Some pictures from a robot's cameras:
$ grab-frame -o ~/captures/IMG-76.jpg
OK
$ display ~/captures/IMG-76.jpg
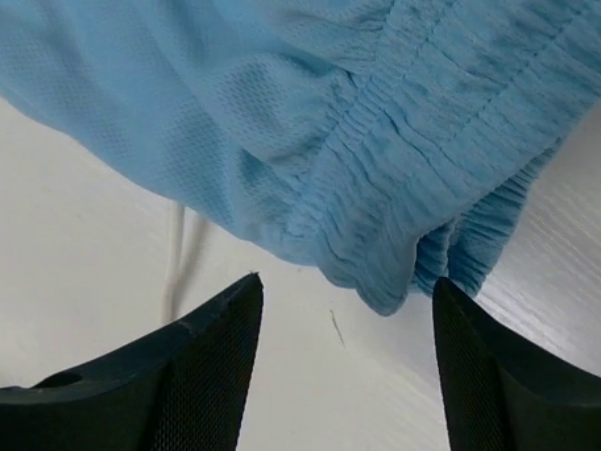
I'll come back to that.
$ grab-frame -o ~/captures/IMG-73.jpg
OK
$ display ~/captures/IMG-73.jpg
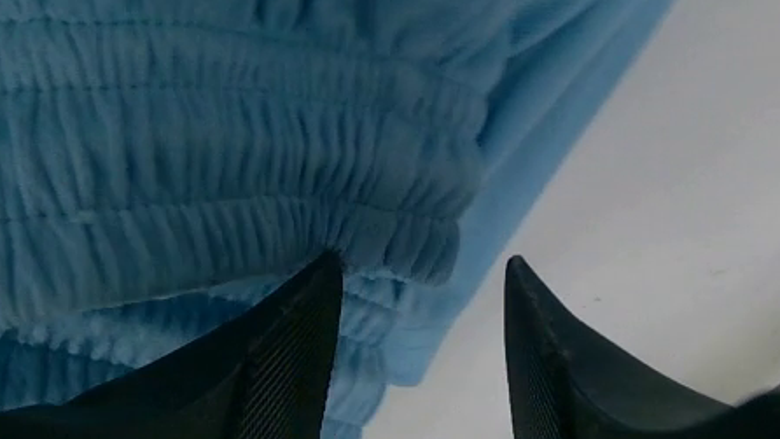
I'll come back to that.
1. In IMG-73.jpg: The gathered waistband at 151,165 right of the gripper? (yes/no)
No.
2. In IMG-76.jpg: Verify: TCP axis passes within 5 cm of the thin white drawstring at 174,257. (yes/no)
No.
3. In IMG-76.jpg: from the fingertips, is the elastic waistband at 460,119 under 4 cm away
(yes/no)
No.
